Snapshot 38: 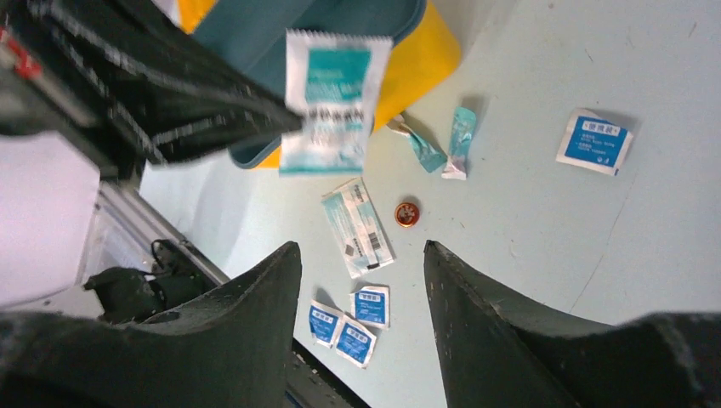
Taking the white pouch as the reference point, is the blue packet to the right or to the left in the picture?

right

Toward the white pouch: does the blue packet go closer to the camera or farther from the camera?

closer

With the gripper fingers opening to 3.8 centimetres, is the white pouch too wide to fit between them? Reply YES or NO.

YES

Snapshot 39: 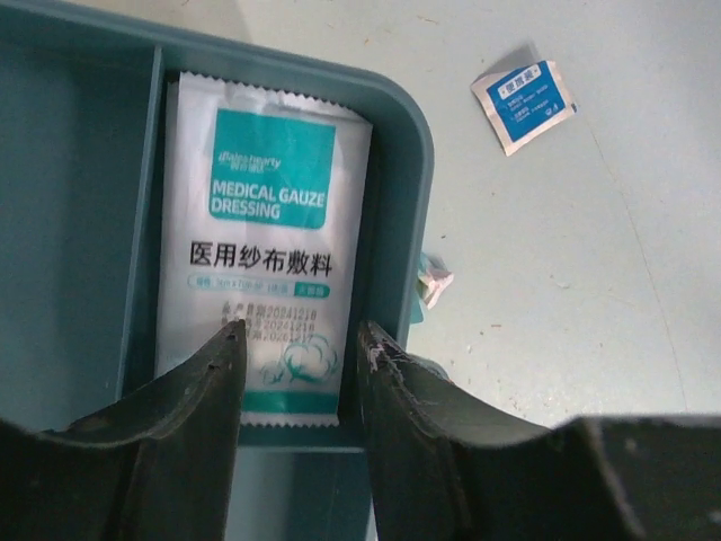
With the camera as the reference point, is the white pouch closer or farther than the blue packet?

closer

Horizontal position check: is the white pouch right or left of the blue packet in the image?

left

